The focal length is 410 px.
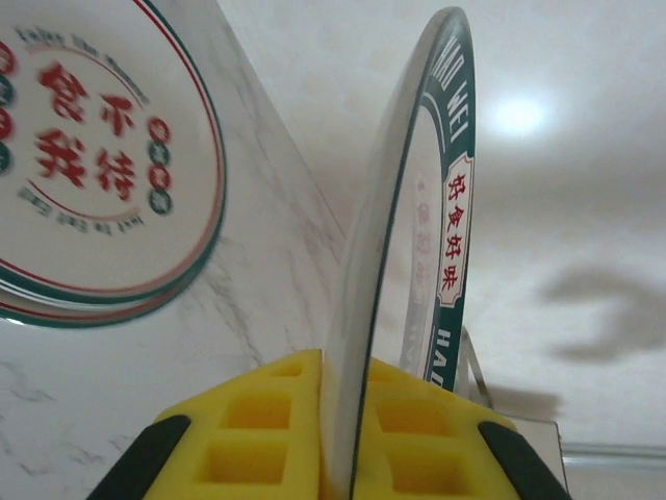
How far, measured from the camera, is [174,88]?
0.257 metres

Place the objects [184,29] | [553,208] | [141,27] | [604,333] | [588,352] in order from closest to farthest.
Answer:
[141,27], [184,29], [553,208], [604,333], [588,352]

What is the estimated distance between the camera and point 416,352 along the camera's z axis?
199 mm

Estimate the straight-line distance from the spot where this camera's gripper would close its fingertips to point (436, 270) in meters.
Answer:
0.117

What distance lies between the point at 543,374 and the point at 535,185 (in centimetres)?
40.4

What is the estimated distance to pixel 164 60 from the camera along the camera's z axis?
0.253 m

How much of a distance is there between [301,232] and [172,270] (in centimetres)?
21.6

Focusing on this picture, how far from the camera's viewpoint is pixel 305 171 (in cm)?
47.0

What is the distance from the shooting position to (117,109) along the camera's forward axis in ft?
0.723

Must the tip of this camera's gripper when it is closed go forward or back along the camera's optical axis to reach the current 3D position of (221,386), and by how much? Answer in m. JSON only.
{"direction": "back", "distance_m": 0.020}

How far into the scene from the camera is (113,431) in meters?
0.217

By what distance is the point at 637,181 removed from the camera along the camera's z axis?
400 millimetres

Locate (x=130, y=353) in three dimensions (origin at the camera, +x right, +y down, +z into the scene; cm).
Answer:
(-11.6, 6.1, 23.4)

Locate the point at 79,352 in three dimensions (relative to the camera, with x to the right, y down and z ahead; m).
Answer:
(-0.130, 0.054, 0.207)

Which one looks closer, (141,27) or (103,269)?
(103,269)

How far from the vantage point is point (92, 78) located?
8.24 inches

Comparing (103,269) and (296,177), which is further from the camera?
(296,177)

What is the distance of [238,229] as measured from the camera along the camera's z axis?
34.3cm

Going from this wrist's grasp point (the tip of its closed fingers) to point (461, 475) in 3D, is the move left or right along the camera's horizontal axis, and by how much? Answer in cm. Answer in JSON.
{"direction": "right", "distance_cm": 1.7}

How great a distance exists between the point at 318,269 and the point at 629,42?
0.343m

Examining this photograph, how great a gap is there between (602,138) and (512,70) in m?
0.111

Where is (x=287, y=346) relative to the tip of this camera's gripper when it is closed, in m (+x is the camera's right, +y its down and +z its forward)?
(-0.042, 0.062, 0.287)

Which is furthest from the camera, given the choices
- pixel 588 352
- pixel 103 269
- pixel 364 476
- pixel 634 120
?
pixel 588 352

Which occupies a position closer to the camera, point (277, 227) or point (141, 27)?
point (141, 27)

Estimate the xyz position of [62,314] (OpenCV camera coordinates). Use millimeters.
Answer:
(-115, 28, 172)

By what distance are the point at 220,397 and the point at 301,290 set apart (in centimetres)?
35.0

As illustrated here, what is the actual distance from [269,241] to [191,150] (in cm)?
13.4
